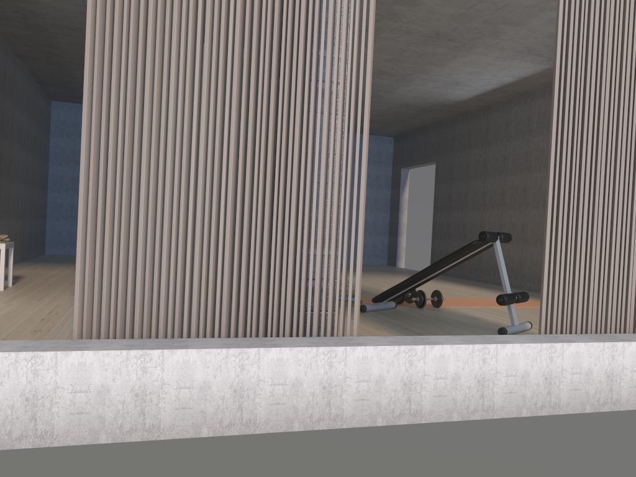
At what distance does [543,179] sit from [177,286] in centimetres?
640

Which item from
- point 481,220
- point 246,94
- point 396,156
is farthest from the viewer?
point 396,156

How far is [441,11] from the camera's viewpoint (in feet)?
16.7

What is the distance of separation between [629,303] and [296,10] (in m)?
2.12

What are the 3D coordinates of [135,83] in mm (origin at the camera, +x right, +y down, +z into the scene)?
(-681, -577, 2050)

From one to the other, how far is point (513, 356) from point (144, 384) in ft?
4.83

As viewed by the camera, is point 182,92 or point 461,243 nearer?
point 182,92

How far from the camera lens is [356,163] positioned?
2.29 m

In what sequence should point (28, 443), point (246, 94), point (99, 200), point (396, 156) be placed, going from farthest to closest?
point (396, 156), point (246, 94), point (99, 200), point (28, 443)

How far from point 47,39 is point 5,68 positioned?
29.5 inches

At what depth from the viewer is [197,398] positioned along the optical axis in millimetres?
1922

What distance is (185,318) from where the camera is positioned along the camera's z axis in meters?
2.10

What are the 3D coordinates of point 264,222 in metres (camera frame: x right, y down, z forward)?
(-0.21, -0.06, 2.19)

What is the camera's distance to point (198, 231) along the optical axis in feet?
6.91

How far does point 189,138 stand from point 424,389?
134 centimetres

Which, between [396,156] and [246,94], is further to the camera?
[396,156]

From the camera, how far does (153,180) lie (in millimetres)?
2055

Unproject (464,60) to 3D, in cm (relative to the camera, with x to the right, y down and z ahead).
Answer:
(172, -209, 647)

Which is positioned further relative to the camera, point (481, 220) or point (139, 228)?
point (481, 220)

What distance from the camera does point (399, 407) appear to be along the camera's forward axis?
2.16 metres

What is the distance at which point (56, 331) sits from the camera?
3347 millimetres

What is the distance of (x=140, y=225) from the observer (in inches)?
80.6

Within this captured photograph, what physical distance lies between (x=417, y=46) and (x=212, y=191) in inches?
182
